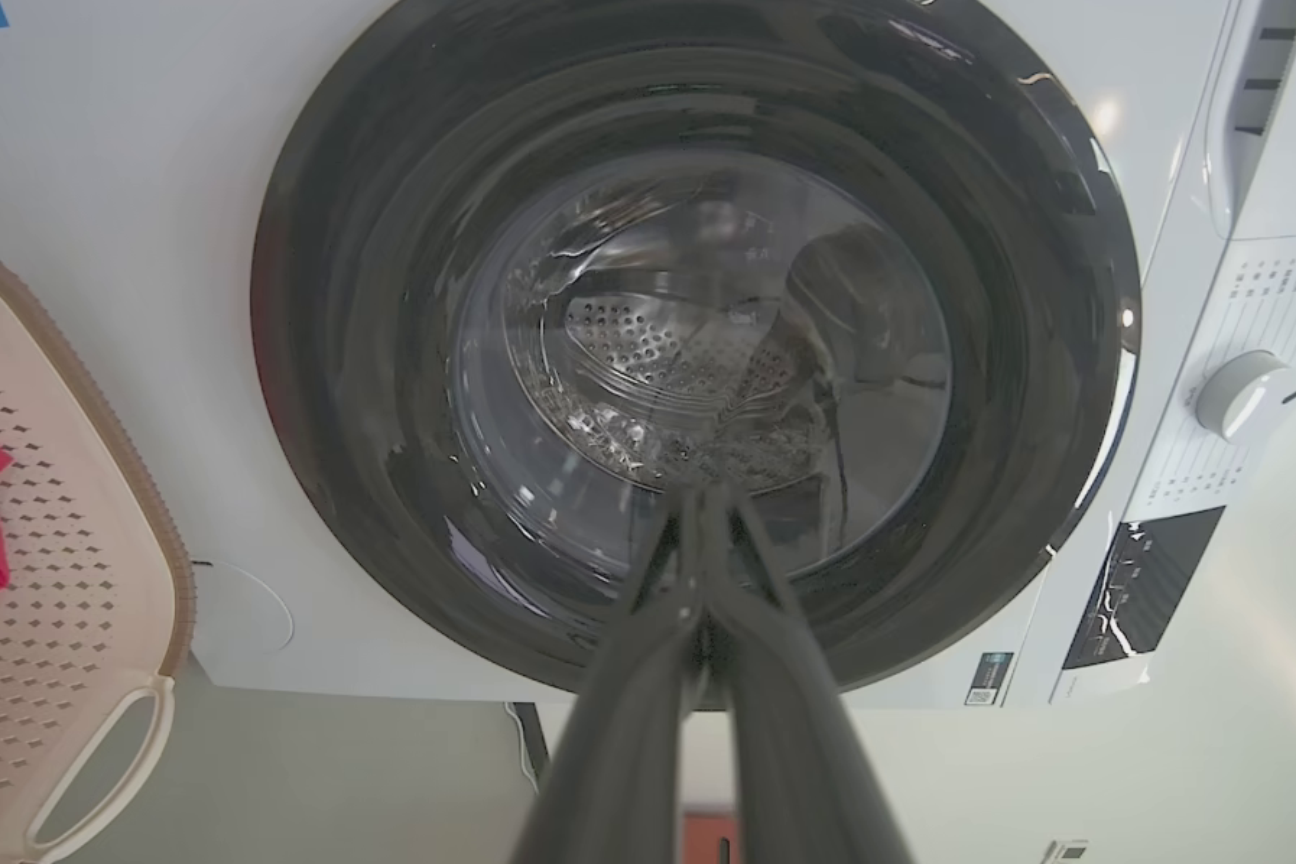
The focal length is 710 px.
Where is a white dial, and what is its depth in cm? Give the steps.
Pixel: (1247, 392)
Endpoints: (1216, 434), (1277, 357)
Size in the image = sqrt((1277 - 1216)^2 + (434 - 357)^2) = 98 px
True size: about 5.7 cm
Distance from the camera = focal length * true size / size in the image = 710 * 5.7 / 98 = 41.3 cm
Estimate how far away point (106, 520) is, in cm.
43.8
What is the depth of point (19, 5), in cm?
34.6
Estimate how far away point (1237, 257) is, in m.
0.41
